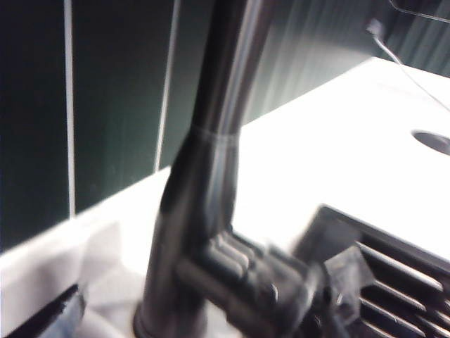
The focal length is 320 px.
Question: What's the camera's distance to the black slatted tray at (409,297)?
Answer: approximately 332 mm

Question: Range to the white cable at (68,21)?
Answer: approximately 144 mm

